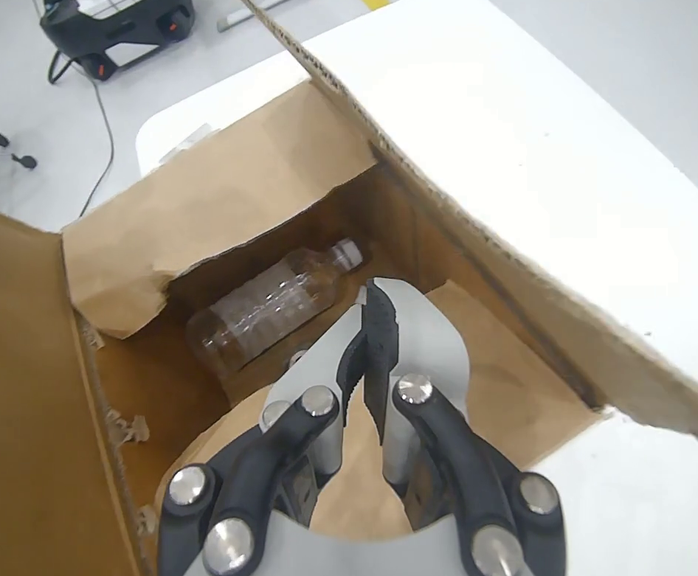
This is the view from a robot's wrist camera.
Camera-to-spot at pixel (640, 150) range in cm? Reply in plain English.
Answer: Approximately 37.1 centimeters.
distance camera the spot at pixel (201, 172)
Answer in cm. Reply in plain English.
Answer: Roughly 27.3 centimeters from the viewpoint.
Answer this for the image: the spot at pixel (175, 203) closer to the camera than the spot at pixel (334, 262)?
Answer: Yes.
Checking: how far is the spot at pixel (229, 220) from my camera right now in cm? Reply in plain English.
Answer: It's roughly 24.0 centimeters from the lens.
